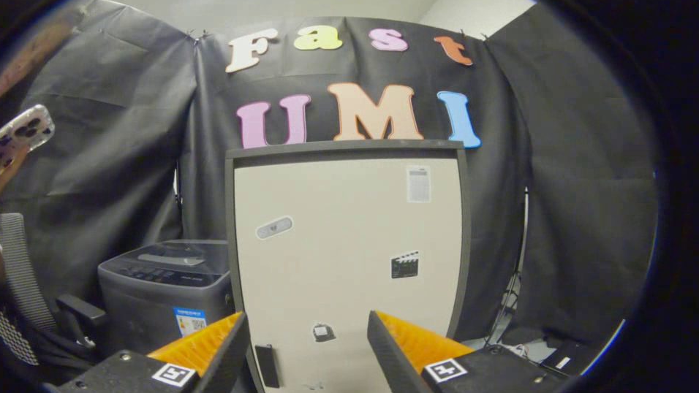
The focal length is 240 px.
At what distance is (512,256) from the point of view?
0.837 metres

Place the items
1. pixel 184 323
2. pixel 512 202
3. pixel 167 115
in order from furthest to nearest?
pixel 512 202 > pixel 167 115 > pixel 184 323

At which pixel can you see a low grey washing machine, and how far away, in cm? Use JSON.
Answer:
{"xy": [164, 296], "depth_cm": 33.8}

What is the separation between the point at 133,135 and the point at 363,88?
0.860 metres

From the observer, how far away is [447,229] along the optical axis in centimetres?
37.9

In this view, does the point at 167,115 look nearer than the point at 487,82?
Yes

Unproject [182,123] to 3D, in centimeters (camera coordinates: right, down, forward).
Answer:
(-66.8, -37.2, 77.6)

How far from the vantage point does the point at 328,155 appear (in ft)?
1.218

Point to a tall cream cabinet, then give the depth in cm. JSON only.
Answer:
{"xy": [347, 282], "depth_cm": 36.1}

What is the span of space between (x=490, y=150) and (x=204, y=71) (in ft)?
4.261

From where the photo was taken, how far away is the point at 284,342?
0.348 metres

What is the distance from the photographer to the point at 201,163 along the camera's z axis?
2.611 feet

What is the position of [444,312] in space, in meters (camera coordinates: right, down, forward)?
(0.185, 0.234, 0.367)

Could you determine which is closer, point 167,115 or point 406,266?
point 406,266

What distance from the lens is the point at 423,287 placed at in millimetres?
367

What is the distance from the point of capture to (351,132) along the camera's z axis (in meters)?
0.801

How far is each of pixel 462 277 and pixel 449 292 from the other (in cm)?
3.8

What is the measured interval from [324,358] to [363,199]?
344mm

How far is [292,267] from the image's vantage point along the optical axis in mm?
359
